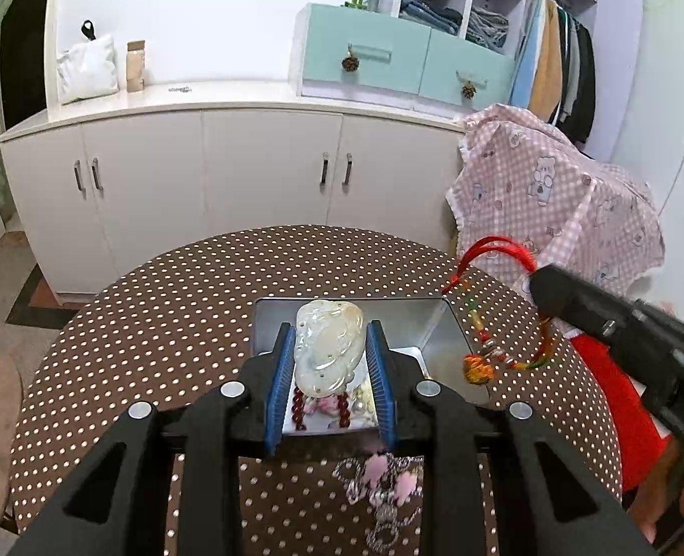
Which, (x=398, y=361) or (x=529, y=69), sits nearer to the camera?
(x=398, y=361)

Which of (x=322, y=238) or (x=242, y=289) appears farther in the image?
(x=322, y=238)

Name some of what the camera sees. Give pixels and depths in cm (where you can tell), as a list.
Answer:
- red-corded beaded bracelet [491,346]
- pale jade pendant [326,353]: 11.6 cm
- polka-dot tablecloth [168,315]: 24.4 cm
- metal tray [449,340]: 21.6 cm

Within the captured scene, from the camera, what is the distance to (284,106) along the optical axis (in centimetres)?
68.4

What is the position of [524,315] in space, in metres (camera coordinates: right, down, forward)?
(0.214, 0.047, 0.319)

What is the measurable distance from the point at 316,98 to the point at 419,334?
0.750 metres

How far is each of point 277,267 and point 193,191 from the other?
0.613 meters

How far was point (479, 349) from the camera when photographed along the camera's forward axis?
10.76 inches

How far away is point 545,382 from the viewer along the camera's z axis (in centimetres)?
24.8

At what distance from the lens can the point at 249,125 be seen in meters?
0.694

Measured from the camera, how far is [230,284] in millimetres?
286

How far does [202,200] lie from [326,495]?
2.690ft

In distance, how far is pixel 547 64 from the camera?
27.59 inches

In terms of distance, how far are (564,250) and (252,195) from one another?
819 millimetres

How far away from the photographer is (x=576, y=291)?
8.8cm

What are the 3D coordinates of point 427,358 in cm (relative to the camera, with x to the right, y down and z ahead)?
(7.1, 6.7, 24.6)

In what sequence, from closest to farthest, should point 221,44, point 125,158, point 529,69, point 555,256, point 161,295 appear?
point 161,295 → point 555,256 → point 125,158 → point 529,69 → point 221,44

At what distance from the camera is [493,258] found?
83.7cm
